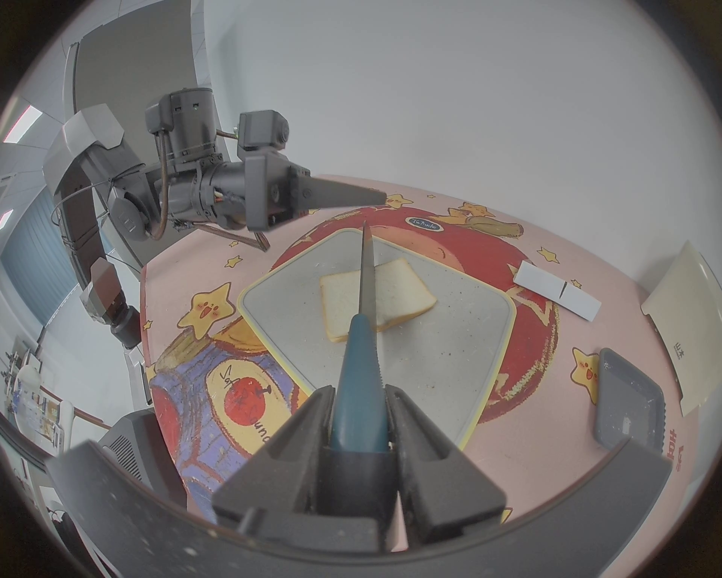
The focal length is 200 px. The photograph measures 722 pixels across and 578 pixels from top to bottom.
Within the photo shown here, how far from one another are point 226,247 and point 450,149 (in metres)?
0.483

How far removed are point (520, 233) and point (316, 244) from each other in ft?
1.171

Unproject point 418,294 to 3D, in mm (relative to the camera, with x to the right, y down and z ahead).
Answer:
(55, 5, 182)

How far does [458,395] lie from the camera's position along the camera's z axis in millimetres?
124

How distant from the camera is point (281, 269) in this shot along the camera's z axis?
9.44 inches

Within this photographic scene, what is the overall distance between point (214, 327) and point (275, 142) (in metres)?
0.193

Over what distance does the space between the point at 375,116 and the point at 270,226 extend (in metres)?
0.473

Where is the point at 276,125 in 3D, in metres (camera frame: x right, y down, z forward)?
(-0.064, -0.126, 0.115)

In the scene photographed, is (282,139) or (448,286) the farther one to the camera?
(448,286)

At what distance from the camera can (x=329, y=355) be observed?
15.6cm

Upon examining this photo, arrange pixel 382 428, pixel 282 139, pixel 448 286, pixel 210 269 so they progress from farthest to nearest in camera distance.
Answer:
pixel 210 269 → pixel 448 286 → pixel 282 139 → pixel 382 428

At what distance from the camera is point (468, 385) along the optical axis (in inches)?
5.06

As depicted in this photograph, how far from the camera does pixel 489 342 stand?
5.96 inches

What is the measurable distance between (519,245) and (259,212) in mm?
355

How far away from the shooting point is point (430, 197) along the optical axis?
1.290ft

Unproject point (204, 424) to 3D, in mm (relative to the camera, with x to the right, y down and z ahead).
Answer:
(-129, 112, 113)

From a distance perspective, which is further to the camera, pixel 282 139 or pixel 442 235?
pixel 442 235

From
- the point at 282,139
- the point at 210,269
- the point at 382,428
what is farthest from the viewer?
the point at 210,269

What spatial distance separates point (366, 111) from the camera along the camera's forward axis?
1.250 feet

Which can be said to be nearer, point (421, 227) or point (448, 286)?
point (448, 286)

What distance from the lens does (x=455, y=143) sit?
1.053 ft

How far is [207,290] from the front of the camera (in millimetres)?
225

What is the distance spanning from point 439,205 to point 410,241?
160 millimetres
